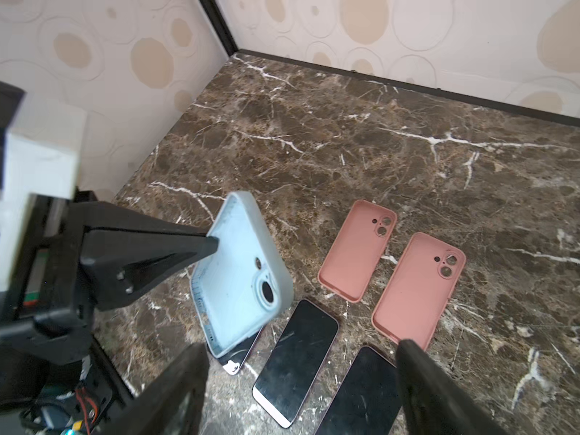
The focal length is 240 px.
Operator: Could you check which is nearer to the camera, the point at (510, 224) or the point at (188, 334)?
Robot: The point at (510, 224)
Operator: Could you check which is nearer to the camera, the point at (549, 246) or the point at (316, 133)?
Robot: The point at (549, 246)
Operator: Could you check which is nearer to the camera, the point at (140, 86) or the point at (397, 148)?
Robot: The point at (397, 148)
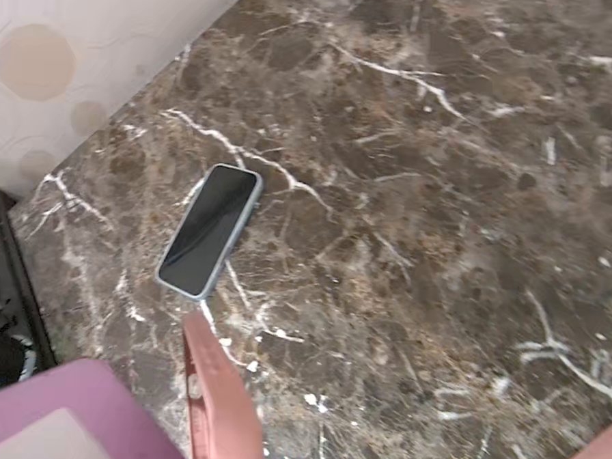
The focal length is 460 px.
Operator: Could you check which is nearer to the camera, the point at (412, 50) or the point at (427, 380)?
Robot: The point at (427, 380)
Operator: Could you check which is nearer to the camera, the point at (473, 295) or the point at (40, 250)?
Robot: The point at (473, 295)
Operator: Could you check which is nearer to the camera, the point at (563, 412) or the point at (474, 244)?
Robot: The point at (563, 412)
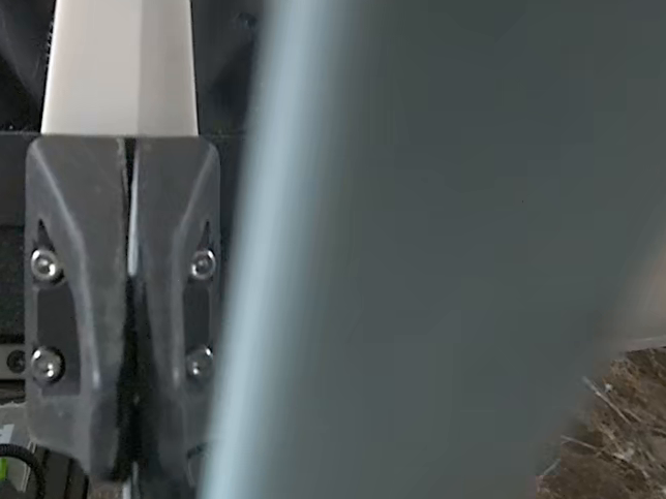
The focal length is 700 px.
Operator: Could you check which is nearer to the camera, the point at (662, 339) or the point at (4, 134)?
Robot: The point at (4, 134)
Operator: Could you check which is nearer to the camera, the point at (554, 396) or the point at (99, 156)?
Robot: The point at (554, 396)
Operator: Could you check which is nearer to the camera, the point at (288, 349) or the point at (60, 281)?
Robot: The point at (288, 349)
